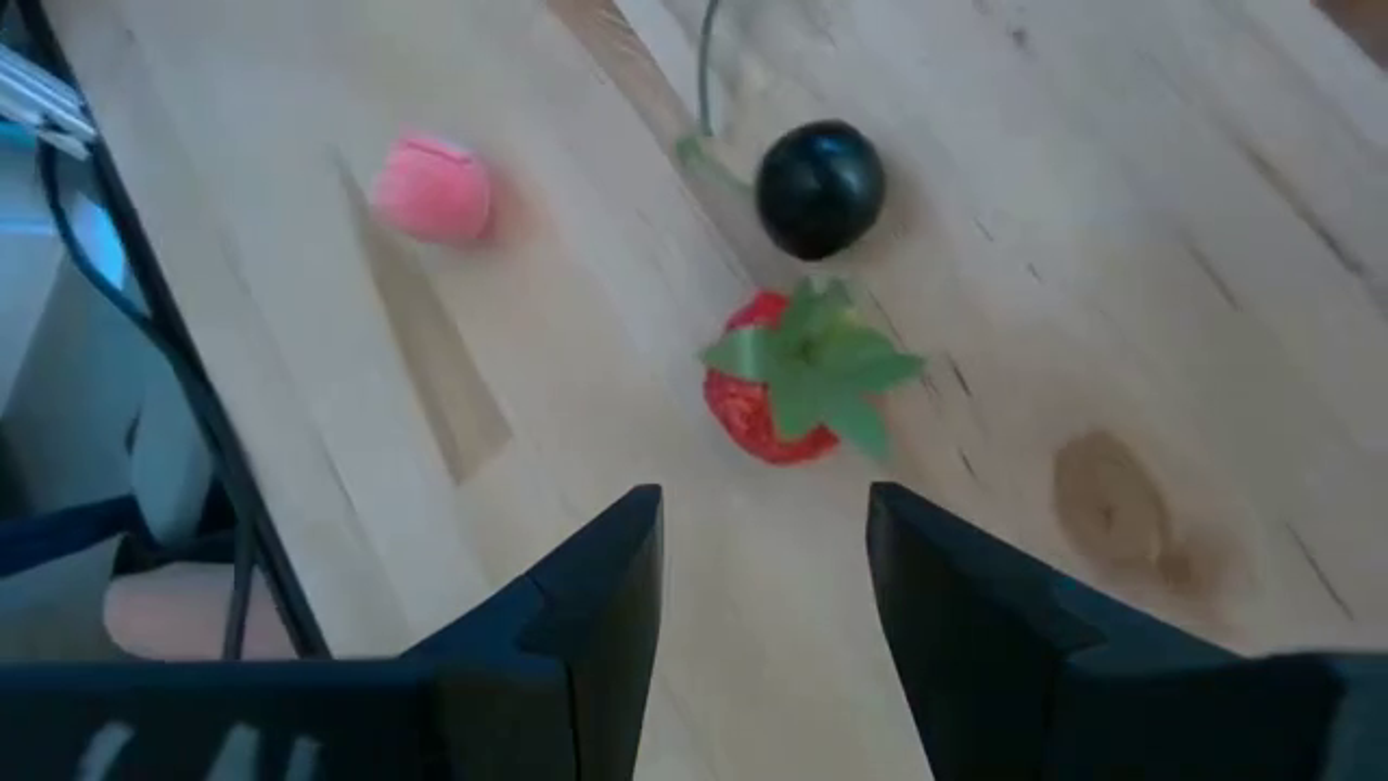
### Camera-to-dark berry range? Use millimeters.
Depth: 122 millimeters.

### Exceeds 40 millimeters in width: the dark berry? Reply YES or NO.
NO

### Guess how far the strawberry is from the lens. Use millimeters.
129 millimeters from the camera.

